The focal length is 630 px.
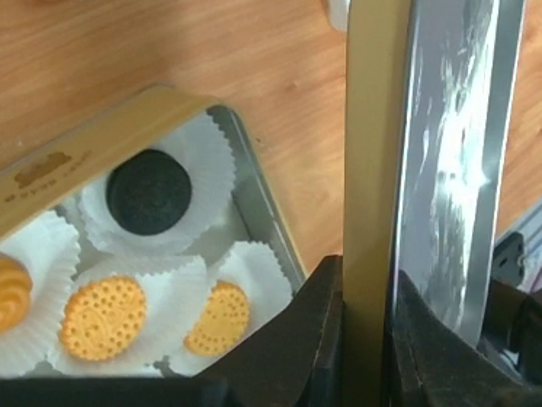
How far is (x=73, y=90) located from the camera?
329 millimetres

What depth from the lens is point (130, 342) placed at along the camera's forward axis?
1.217ft

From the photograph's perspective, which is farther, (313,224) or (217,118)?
(313,224)

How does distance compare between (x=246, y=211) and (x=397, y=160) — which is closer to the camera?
(x=397, y=160)

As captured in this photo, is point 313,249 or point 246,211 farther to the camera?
point 313,249

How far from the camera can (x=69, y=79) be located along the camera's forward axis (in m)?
0.33

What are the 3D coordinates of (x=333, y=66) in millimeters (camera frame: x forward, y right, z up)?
(437, 45, 97)

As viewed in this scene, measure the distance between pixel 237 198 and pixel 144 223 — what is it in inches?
2.26

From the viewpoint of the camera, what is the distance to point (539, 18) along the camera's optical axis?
604 mm

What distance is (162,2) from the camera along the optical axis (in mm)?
344

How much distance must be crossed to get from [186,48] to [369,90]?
267 millimetres

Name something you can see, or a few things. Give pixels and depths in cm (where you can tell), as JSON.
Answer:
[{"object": "open tin", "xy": [51, 172], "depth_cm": 30.1}, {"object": "lid", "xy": [436, 119]}]

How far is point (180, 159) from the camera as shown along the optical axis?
1.192 ft

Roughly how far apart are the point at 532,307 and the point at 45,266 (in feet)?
1.41

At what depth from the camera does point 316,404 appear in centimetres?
7.6

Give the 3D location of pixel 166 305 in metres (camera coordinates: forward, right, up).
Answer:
(0.380, -0.059, -0.059)

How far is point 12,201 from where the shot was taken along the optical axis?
29.1 centimetres
